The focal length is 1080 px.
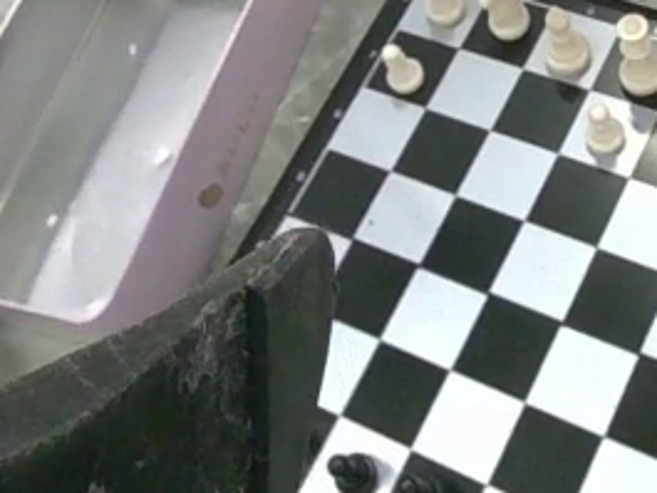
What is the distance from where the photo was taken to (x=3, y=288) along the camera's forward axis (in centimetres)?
51.6

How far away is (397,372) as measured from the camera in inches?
16.42

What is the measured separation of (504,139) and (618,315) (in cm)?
9.1

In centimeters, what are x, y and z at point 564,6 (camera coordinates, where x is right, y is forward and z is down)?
(10.1, 45.3, -10.4)

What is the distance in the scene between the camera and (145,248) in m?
0.444

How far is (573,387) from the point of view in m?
0.389

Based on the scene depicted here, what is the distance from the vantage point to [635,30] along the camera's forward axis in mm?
393

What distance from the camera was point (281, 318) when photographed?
0.418 feet

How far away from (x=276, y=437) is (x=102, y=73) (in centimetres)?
44.5

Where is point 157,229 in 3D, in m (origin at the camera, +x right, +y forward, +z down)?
(-0.064, 0.447, -0.008)

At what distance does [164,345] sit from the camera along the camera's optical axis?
104 millimetres

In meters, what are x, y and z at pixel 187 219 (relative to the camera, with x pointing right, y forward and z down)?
(-0.055, 0.463, -0.012)

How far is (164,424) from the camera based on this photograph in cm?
9.6

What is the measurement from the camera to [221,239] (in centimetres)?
48.5
